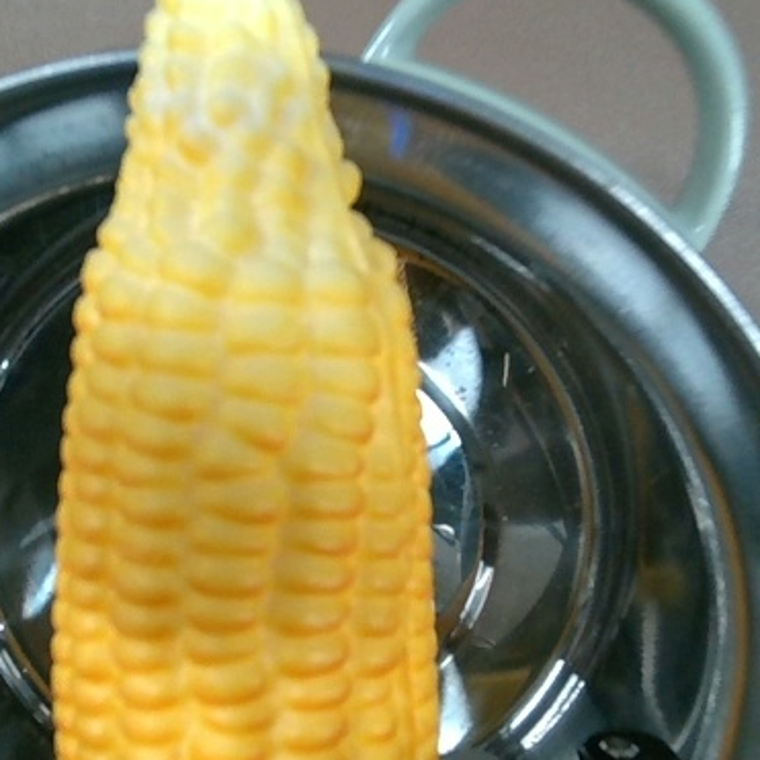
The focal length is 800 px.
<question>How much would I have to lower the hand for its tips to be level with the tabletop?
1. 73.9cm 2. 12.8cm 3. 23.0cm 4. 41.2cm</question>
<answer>2</answer>
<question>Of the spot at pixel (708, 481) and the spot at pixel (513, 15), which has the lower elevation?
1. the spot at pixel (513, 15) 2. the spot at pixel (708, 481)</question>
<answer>1</answer>
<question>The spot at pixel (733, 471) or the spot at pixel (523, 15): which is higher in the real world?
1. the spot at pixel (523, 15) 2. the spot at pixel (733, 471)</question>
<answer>2</answer>
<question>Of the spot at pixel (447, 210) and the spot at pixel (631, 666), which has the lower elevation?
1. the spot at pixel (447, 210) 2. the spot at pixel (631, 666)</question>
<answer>2</answer>
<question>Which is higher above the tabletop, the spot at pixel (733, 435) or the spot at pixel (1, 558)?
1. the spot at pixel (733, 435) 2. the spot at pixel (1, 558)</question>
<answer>1</answer>
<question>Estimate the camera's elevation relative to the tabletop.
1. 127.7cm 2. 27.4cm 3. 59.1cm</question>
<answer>2</answer>
